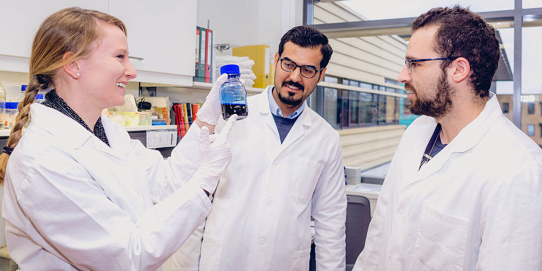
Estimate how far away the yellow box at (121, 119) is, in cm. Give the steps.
Edges: (108, 117), (139, 117)
Physical size: about 16.2 cm
Apparent size = 139 - 108 = 31 px
Focal length: about 380 px
Depth = focal length * physical size / apparent size = 380 * 16.2 / 31 = 198.6 cm
